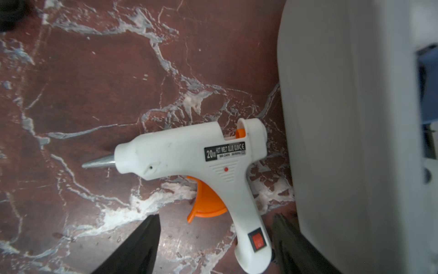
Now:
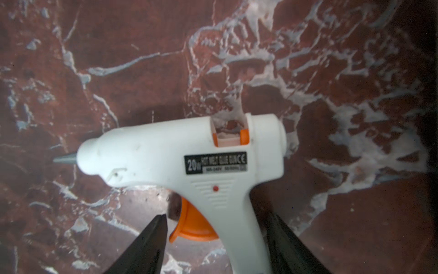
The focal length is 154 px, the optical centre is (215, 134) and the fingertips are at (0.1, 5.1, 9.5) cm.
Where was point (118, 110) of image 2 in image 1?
[75, 167]
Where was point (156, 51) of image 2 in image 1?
[114, 123]
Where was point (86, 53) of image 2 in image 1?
[48, 120]
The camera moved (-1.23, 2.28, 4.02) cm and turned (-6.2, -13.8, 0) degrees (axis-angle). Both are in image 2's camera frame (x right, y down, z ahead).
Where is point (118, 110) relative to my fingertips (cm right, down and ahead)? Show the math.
Same point in image 1: (75, 167)
Lens distortion: small, but non-square pixels can throw off triangulation
Depth by eye: about 9.6 cm
Right of the camera = (x - centre x) * depth / focal length = (118 - 215) * 9.6 / 154 = -6.0 cm
Down from the camera = (y - centre y) * depth / focal length = (110 - 134) * 9.6 / 154 = -1.5 cm
Offset = (right, down, depth) - fingertips = (-6.0, -1.5, 9.6) - (0.1, 5.1, 9.5) = (-6.1, -6.6, 0.1) cm
Between the fingers? no
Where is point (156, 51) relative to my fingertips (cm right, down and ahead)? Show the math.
Same point in image 1: (114, 123)
Lens distortion: small, but non-square pixels can throw off triangulation
Depth by eye: about 8.8 cm
Right of the camera: about -3.4 cm
Down from the camera: about -4.4 cm
Offset = (right, down, depth) - fingertips = (-3.4, -4.4, 8.8) - (0.1, 5.1, 9.5) = (-3.5, -9.5, -0.7) cm
Between the fingers? no
